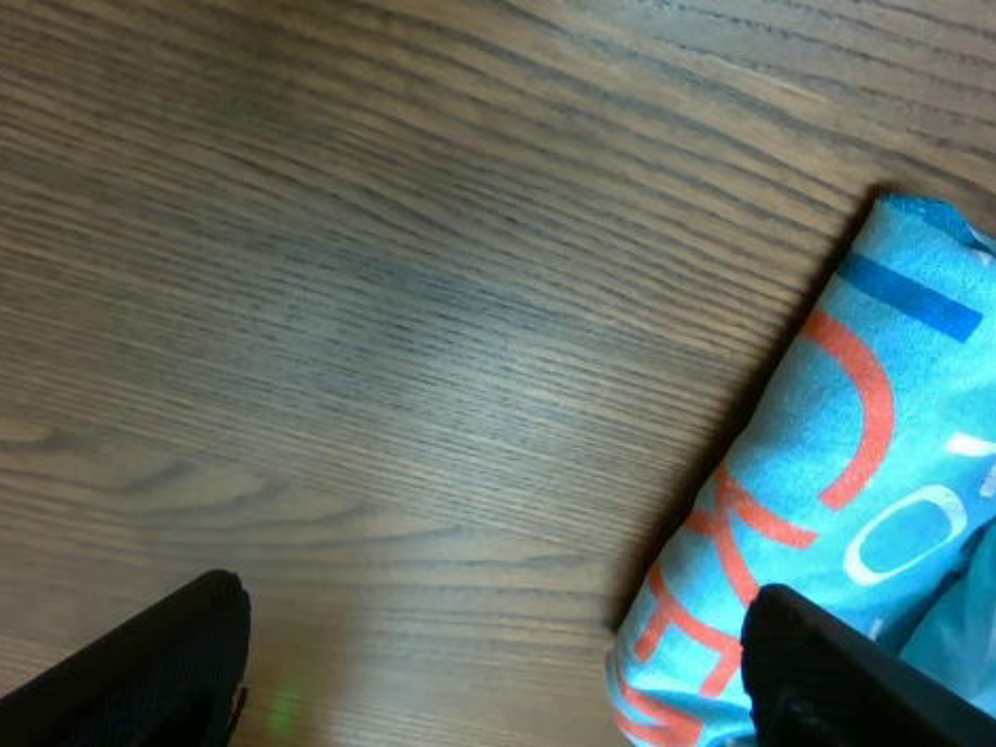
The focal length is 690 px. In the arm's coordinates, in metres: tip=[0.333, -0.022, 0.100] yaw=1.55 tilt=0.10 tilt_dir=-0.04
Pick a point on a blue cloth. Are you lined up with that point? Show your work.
Blue cloth: pixel (969, 408)
Going straight down, the gripper lands at: (499, 278)
Offset right in the picture ≈ 0.119 m
Offset up in the picture ≈ -0.021 m
Picture right, in the arm's axes = (cos(yaw), sin(yaw)) = (cos(1.55), sin(1.55)) = (0.021, 1.000)
Picture up, in the arm's axes = (-sin(yaw), cos(yaw)) = (-1.000, 0.021)
Move = offset right × picture right + offset up × picture up = 0.119 × (0.021, 1.000) + (-0.021) × (-1.000, 0.021) = (0.023, 0.119) m
Goal = tip + move = (0.333, -0.022) + (0.023, 0.119) = (0.356, 0.097) m
Length of the move = √(0.023² + 0.119²) = 0.121 m
Lined up (within 0.02 m)? 0.121 ≥ 0.02, so no
